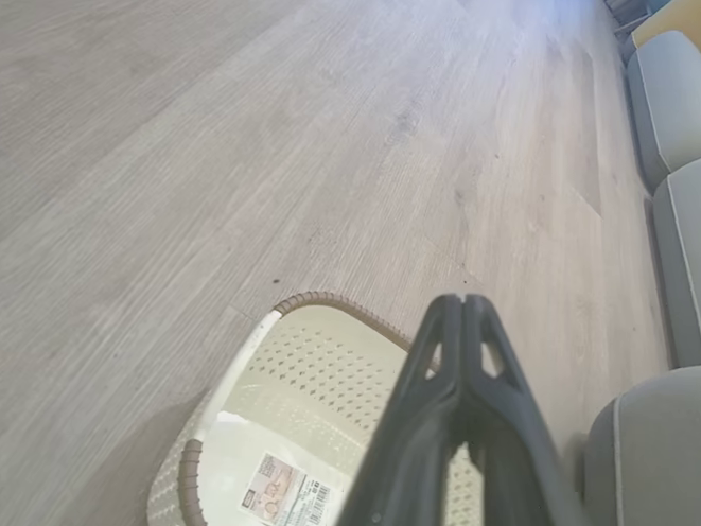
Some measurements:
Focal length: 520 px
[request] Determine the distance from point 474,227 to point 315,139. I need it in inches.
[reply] roughly 13.8 in
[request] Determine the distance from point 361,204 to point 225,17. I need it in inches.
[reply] roughly 13.6 in
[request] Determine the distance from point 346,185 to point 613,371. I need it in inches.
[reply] roughly 28.1 in
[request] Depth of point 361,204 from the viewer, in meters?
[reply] Around 0.819 m.
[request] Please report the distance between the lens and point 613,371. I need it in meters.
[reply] Looks like 1.044 m.
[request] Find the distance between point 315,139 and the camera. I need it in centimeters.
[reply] 82.2 cm or so.
